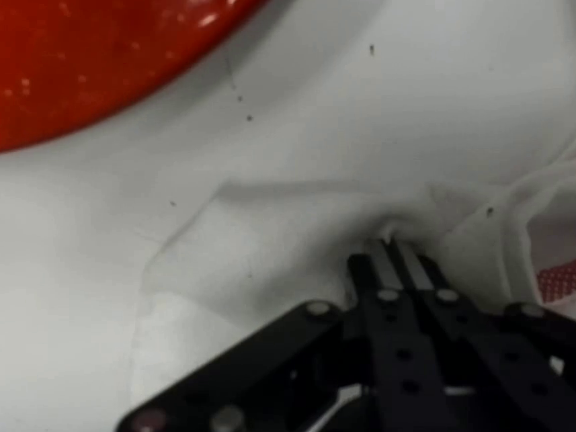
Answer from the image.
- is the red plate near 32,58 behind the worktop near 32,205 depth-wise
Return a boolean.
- false
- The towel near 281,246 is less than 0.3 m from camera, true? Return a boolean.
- true
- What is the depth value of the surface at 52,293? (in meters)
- Looks like 0.186 m.
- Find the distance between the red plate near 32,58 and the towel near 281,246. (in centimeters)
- Roughly 8.9 cm in a straight line.
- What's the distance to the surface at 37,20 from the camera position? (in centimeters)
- 11.6 cm or so.
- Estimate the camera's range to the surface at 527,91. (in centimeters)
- It's roughly 14.7 cm from the lens.
